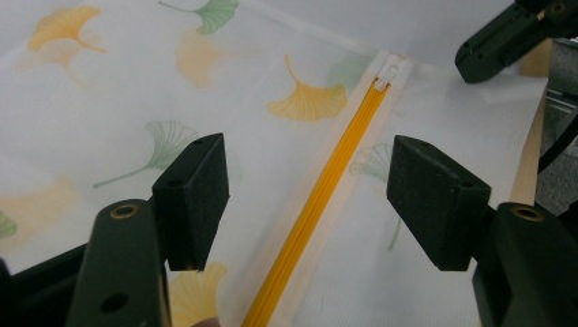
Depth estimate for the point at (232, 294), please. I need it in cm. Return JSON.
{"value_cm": 13.8}

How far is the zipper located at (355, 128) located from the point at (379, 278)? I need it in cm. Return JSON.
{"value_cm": 8.9}

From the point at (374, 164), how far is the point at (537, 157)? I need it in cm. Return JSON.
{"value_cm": 10.3}

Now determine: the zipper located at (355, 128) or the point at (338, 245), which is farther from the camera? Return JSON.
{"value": "zipper located at (355, 128)"}

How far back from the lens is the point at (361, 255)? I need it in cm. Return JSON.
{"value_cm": 15.0}

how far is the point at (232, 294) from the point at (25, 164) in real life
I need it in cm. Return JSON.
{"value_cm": 13.6}

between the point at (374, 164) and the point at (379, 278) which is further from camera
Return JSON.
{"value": "point at (374, 164)"}

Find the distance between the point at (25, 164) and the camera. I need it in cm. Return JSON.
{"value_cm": 16.2}

